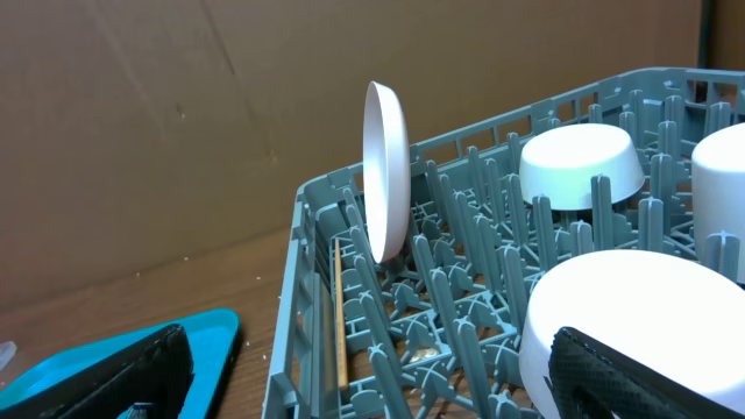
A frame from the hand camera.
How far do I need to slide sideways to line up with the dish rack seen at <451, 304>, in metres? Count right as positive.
0.058
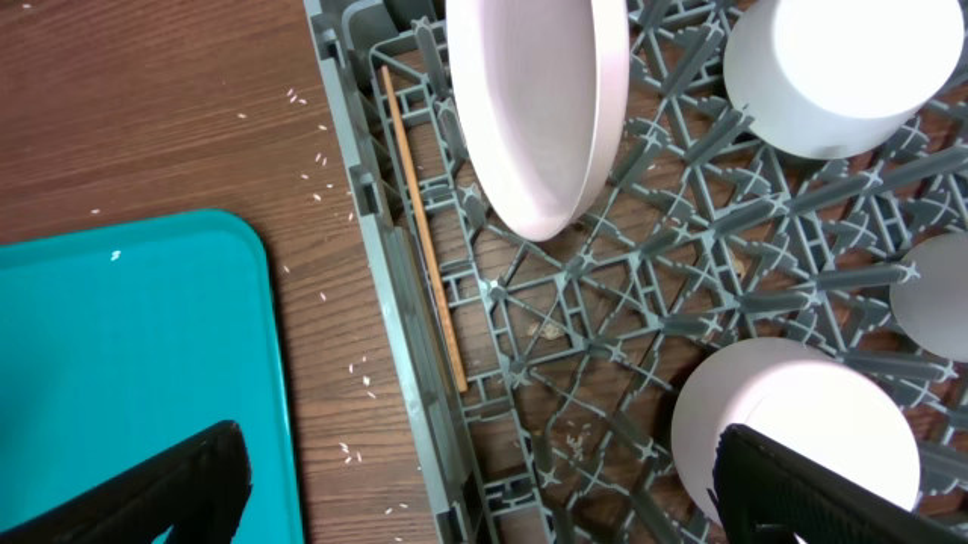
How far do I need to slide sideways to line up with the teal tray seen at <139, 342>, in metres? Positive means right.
-0.262
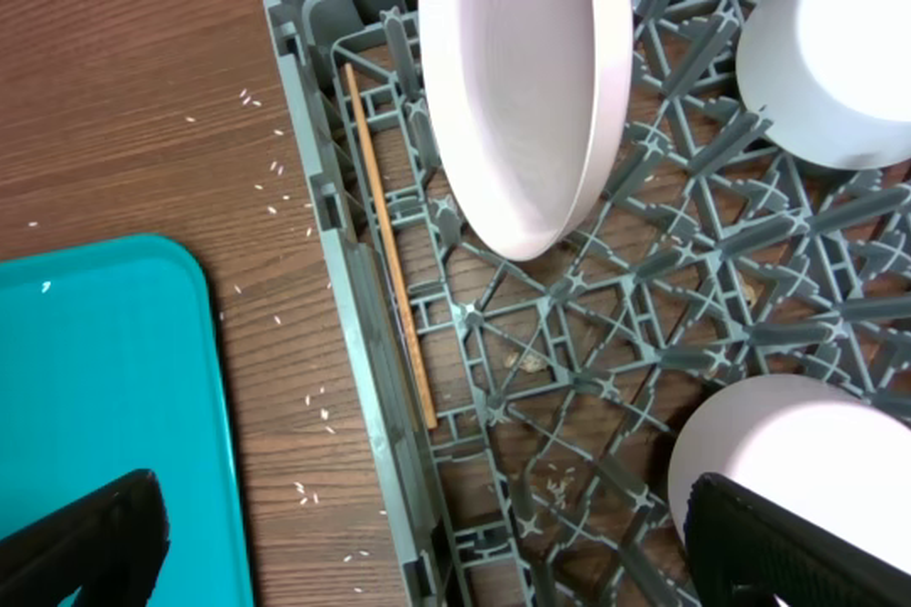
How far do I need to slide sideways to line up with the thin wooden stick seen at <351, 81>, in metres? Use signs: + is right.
-0.049
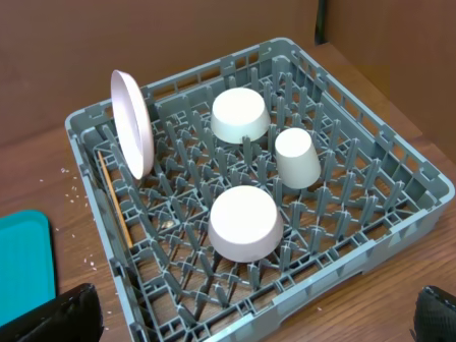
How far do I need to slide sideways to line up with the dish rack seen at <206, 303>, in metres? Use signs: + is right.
-0.079
